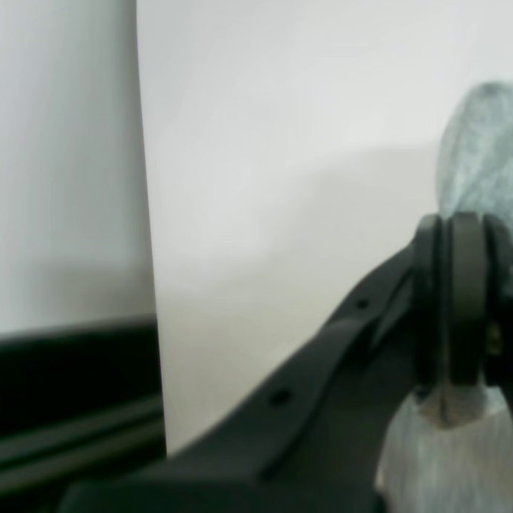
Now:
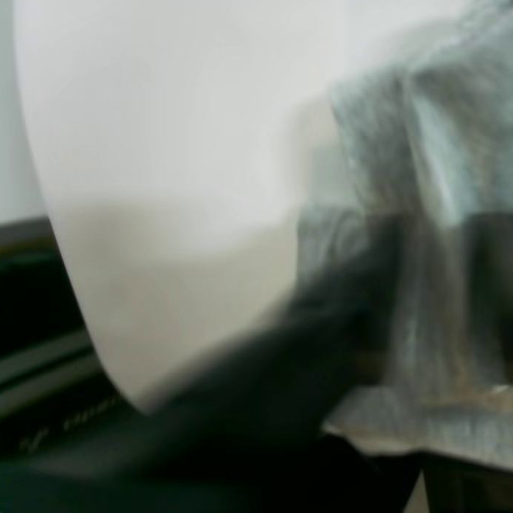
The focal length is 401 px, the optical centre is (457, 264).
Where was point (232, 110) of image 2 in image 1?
[330, 283]
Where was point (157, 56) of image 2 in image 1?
[276, 235]
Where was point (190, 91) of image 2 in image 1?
[298, 264]
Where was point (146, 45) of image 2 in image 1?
[268, 226]
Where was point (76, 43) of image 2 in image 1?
[210, 215]
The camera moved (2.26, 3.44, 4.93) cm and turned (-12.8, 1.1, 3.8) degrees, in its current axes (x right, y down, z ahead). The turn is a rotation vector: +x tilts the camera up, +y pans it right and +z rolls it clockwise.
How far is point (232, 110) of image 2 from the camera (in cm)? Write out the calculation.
Same point in image 1: (330, 283)
Lens distortion: small
Corrected for the turn = (330, 283) rotated by (12.8, -1.1, -3.8) degrees = (318, 201)
Parallax in y = 201 − 110 = 91 px
Pixels from centre = 201 − 264 = -63 px
Depth = (focal length × move down − pixels from centre × move ahead) / parallax = (401 × 3.44 − (-63) × 4.93) / 91 = (1379.44 − (-310.59)) / 91 = 1690.03 / 91 = 18.6 cm
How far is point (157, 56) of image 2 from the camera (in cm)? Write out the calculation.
Same point in image 1: (276, 235)
Lens distortion: small
Corrected for the turn = (276, 235) rotated by (12.8, -1.1, -3.8) degrees = (255, 154)
Parallax in x = 255 − 157 = 98 px
Pixels from centre = 255 − 457 = -202 px
Depth = (focal length × move right − pixels from centre × move ahead) / parallax = (401 × 2.26 − (-202) × 4.93) / 98 = (906.26 − (-995.86)) / 98 = 1902.12 / 98 = 19.4 cm
